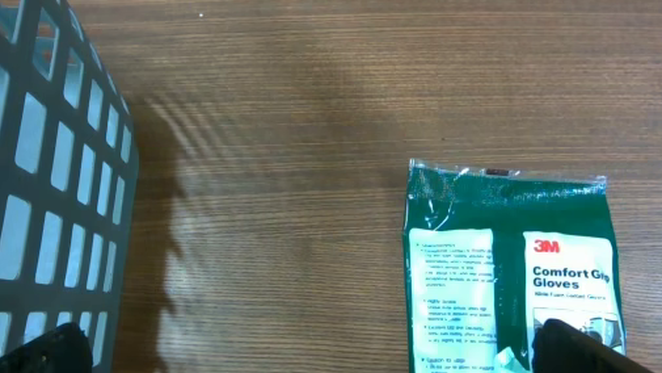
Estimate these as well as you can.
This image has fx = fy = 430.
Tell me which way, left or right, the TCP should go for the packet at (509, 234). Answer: right
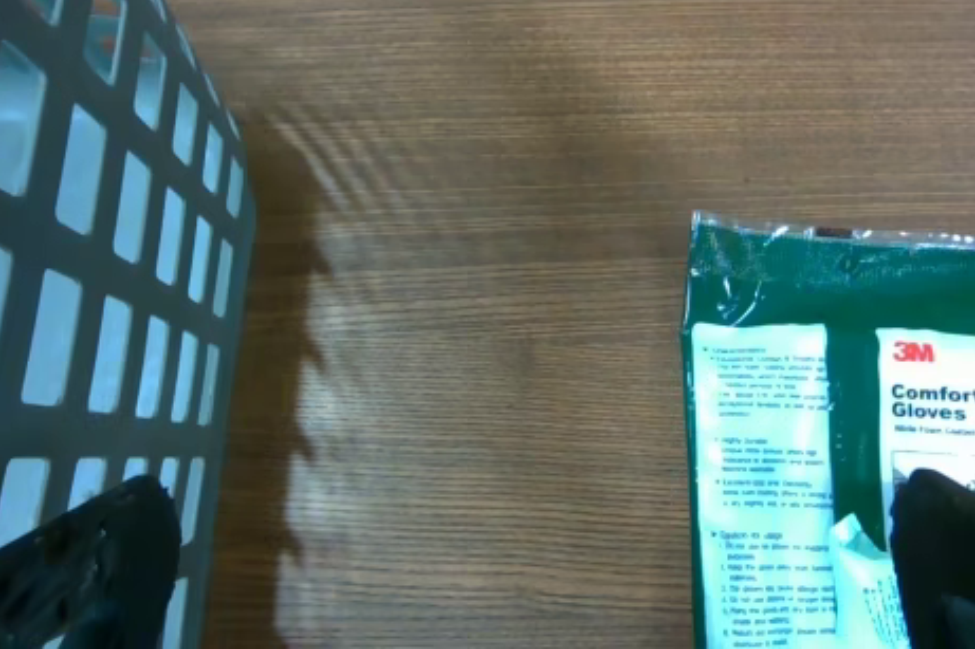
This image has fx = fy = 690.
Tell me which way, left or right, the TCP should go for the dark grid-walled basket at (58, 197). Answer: left
